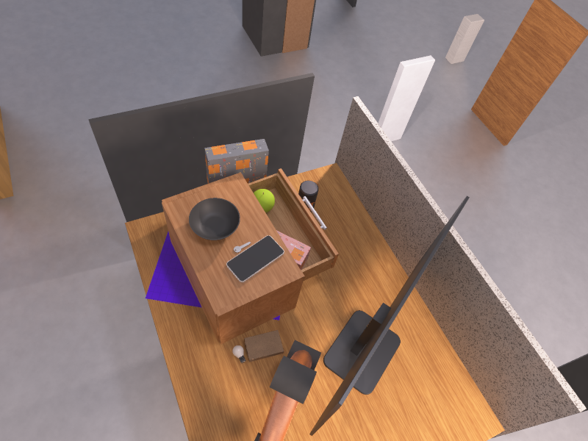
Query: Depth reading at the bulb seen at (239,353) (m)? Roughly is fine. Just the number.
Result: 1.3
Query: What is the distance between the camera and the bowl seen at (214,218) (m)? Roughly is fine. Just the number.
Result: 1.3
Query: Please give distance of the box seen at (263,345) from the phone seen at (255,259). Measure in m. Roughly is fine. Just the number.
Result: 0.3
